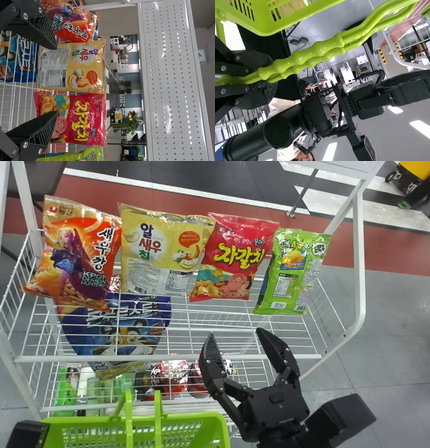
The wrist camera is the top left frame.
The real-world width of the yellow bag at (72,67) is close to 20.9 cm.
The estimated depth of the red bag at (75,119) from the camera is 40.3 cm.
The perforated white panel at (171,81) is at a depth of 44.6 cm.
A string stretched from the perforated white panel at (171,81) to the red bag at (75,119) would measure 33.8 cm.
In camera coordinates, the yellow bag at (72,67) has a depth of 42.1 cm.
